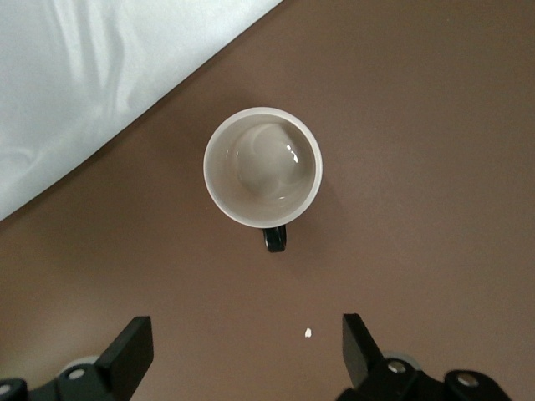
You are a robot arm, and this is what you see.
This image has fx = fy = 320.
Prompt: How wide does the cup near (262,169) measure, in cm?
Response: That'd be about 9.6 cm.

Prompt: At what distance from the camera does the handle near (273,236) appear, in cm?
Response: Depth: 32.2 cm.

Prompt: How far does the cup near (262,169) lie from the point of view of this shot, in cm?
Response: It's about 34.0 cm away.

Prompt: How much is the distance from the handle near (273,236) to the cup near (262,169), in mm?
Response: 71 mm

